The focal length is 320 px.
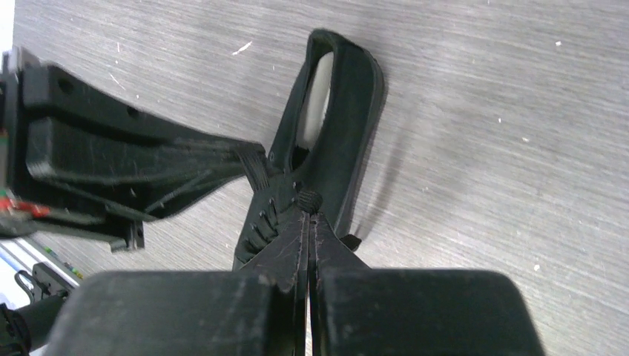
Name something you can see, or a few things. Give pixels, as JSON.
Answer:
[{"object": "lace", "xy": [309, 200]}]

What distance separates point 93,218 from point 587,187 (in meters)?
0.293

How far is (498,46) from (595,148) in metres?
0.092

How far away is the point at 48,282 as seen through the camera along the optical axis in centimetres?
49.4

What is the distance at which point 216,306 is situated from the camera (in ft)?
0.105

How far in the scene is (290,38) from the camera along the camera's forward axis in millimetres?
288

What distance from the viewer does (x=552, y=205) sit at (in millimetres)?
219

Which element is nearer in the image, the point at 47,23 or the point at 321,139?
the point at 321,139

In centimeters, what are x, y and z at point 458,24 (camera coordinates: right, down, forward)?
(10.3, -11.3, 23.1)

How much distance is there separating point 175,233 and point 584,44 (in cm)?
41.0

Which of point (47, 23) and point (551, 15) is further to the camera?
point (47, 23)

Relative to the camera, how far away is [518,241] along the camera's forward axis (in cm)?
23.0

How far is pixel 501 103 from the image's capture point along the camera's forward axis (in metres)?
0.225

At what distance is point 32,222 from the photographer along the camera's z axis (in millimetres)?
139

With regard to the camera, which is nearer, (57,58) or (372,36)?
(372,36)

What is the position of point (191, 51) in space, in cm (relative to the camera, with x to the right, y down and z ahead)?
(-13.2, -13.5, 33.8)

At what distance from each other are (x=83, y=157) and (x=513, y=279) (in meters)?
0.277

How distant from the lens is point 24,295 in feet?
1.797
